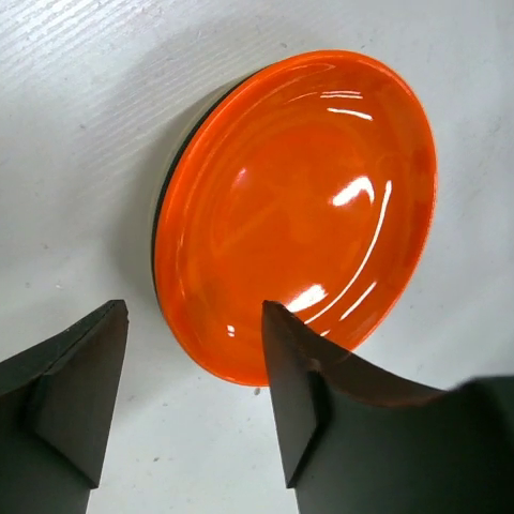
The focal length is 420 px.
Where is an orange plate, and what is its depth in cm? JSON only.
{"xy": [298, 200], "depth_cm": 19.6}
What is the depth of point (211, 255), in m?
0.188
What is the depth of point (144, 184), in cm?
17.9
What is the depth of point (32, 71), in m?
0.148
